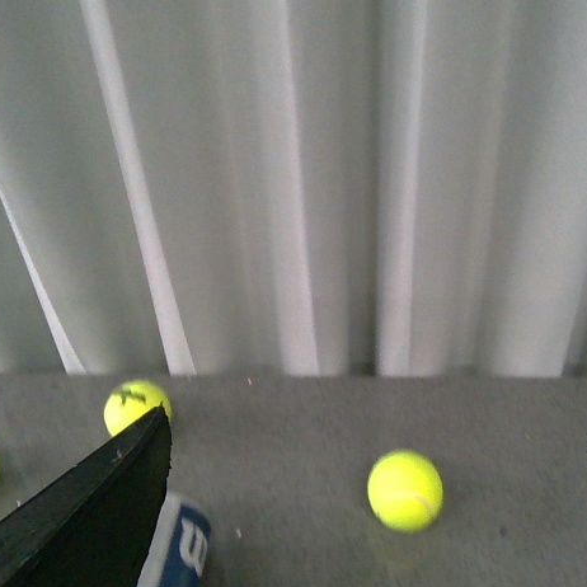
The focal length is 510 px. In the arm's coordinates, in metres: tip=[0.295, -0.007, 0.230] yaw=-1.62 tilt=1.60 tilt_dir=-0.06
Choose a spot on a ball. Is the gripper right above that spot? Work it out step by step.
Ball: at (407, 488)
Where the gripper would land: below the image
Error right in the image ≈ 0.038 m
Error up in the image ≈ 0.237 m
Image right, in the arm's axes = (cos(yaw), sin(yaw)) = (cos(-1.62), sin(-1.62)) = (-0.049, -0.999)
Image up, in the arm's axes = (-sin(yaw), cos(yaw)) = (0.999, -0.049)
Move = error right × image right + error up × image up = 0.038 × (-0.049, -0.999) + 0.237 × (0.999, -0.049) = (0.235, -0.050) m
New position = tip + move = (0.295, -0.007) + (0.235, -0.050) = (0.530, -0.057) m
Distance to move = √(0.235² + (-0.050)²) = 0.240 m
Lined up (within 0.02 m)? 0.240 ≥ 0.02, so no
